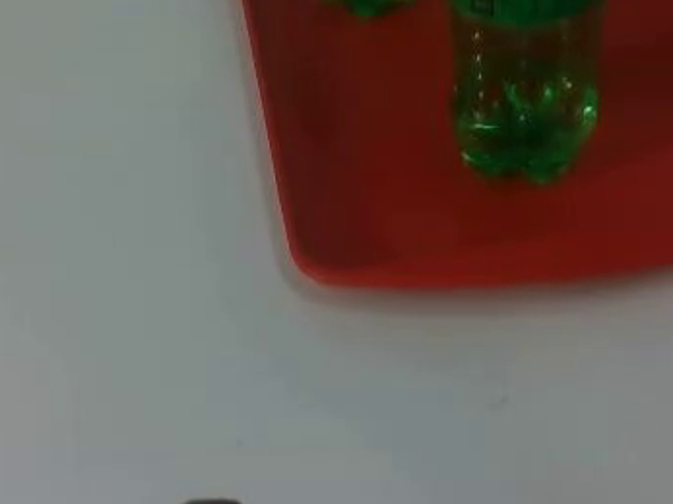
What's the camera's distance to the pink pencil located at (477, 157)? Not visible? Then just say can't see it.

can't see it

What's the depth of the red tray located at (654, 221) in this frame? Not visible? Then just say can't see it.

Roughly 51.7cm

